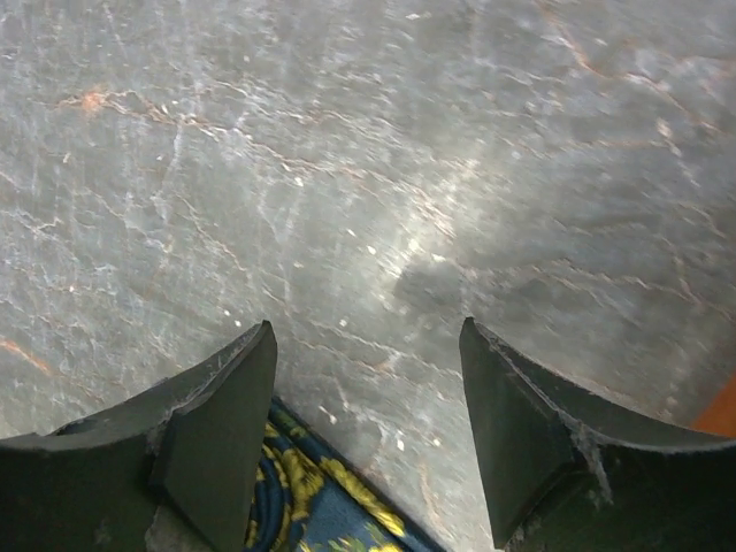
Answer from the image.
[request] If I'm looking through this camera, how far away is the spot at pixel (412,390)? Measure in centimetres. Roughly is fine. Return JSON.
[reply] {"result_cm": 19}
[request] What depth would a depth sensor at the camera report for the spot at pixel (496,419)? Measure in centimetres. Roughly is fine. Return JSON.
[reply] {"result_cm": 11}
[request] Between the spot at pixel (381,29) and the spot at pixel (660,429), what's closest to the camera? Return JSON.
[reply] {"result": "spot at pixel (660,429)"}
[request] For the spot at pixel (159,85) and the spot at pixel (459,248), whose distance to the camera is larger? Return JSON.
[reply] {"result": "spot at pixel (159,85)"}
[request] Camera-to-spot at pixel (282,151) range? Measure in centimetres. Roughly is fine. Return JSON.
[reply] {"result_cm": 20}
